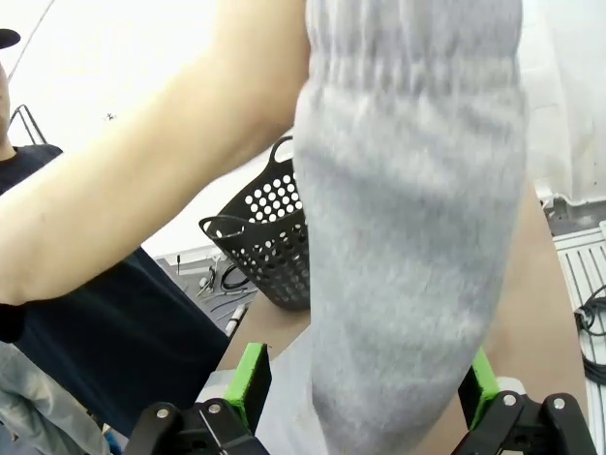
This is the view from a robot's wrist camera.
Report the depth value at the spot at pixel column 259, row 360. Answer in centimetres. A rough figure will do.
12 centimetres.
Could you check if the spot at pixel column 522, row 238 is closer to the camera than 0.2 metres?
Nope
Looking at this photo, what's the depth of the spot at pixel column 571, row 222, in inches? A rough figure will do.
56 inches or so.
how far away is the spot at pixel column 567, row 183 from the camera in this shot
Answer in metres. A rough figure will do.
Its depth is about 1.44 metres.
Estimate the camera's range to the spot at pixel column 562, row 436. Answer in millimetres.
Around 62 millimetres.
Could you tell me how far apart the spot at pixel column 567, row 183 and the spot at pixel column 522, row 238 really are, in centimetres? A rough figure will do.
It's about 137 centimetres.
